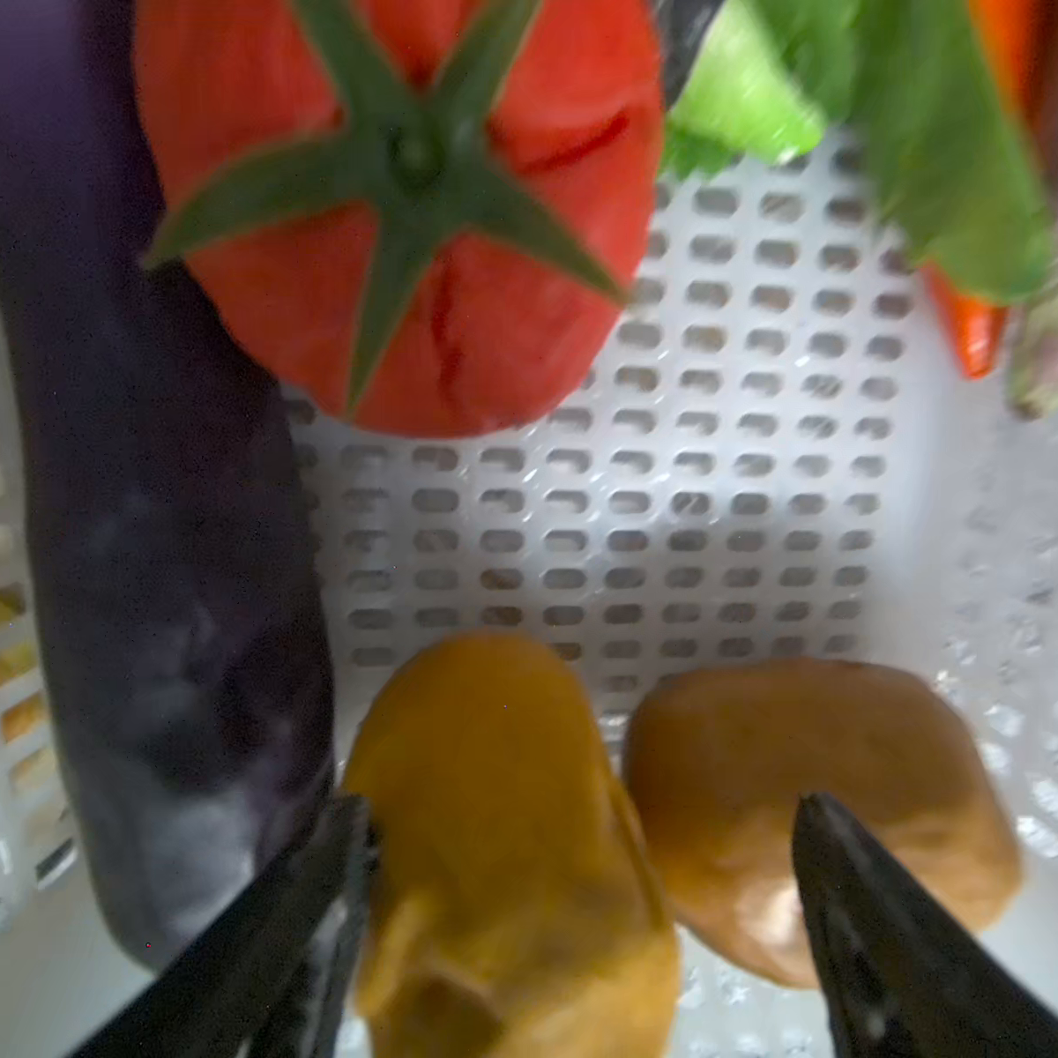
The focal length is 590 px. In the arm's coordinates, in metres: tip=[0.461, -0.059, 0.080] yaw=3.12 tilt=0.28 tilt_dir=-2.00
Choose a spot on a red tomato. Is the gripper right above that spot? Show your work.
Red tomato: at (499, 339)
Going straight down, the gripper lands at: (583, 839)
Offset right in the image ≈ -0.011 m
Offset up in the image ≈ 0.072 m
Image right, in the arm's axes = (cos(yaw), sin(yaw)) = (cos(3.12), sin(3.12)) = (-1.000, 0.022)
Image up, in the arm's axes = (-sin(yaw), cos(yaw)) = (-0.022, -1.000)
Move = offset right × image right + offset up × image up = -0.011 × (-1.000, 0.022) + 0.072 × (-0.022, -1.000) = (0.009, -0.072) m
New position = tip + move = (0.461, -0.059) + (0.009, -0.072) = (0.470, -0.131) m
Length of the move = √(0.009² + (-0.072)²) = 0.073 m
Lined up (within 0.02 m)? 0.073 ≥ 0.02, so no
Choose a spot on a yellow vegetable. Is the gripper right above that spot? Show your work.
Yellow vegetable: at (523, 945)
Going straight down, the gripper lands at: (583, 839)
Offset right in the image ≈ -0.010 m
Offset up in the image ≈ -0.001 m
Image right, in the arm's axes = (cos(yaw), sin(yaw)) = (cos(3.12), sin(3.12)) = (-1.000, 0.022)
Image up, in the arm's axes = (-sin(yaw), cos(yaw)) = (-0.022, -1.000)
Move = offset right × image right + offset up × image up = -0.010 × (-1.000, 0.022) + (-0.001) × (-0.022, -1.000) = (0.010, 0.001) m
New position = tip + move = (0.461, -0.059) + (0.010, 0.001) = (0.471, -0.058) m
Length of the move = √(0.010² + 0.001²) = 0.010 m
Lined up (within 0.02 m)? 0.010 < 0.02, so yes
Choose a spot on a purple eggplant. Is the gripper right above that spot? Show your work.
Purple eggplant: at (175, 589)
Going straight down, the gripper lands at: (583, 839)
Offset right in the image ≈ -0.065 m
Offset up in the image ≈ 0.036 m
Image right, in the arm's axes = (cos(yaw), sin(yaw)) = (cos(3.12), sin(3.12)) = (-1.000, 0.022)
Image up, in the arm's axes = (-sin(yaw), cos(yaw)) = (-0.022, -1.000)
Move = offset right × image right + offset up × image up = -0.065 × (-1.000, 0.022) + 0.036 × (-0.022, -1.000) = (0.064, -0.037) m
New position = tip + move = (0.461, -0.059) + (0.064, -0.037) = (0.525, -0.096) m
Length of the move = √(0.064² + (-0.037)²) = 0.074 m
Lined up (within 0.02 m)? 0.074 ≥ 0.02, so no
